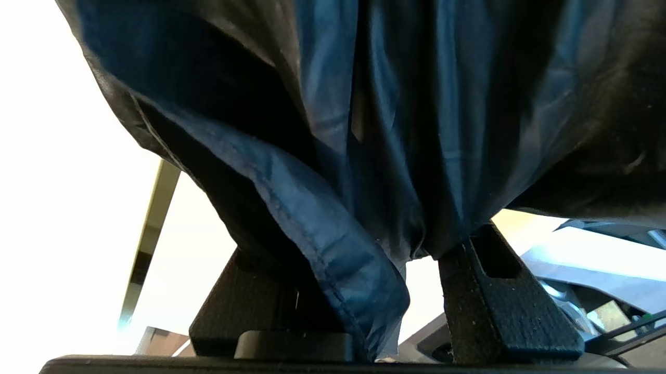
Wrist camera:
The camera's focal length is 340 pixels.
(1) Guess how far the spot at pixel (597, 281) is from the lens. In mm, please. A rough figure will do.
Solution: 471
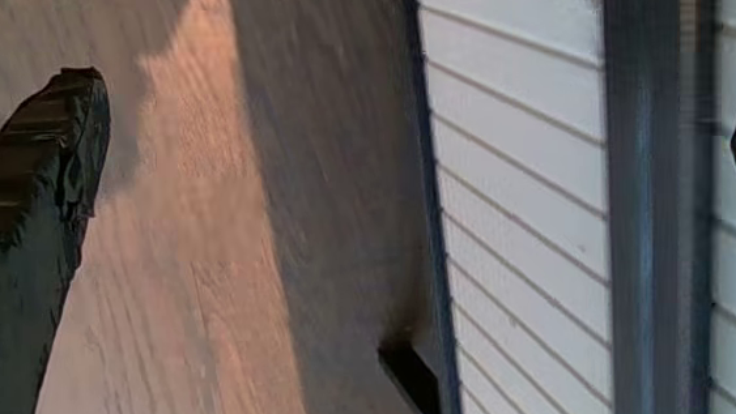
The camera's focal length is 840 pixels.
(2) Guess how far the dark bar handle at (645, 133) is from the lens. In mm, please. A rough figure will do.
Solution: 185
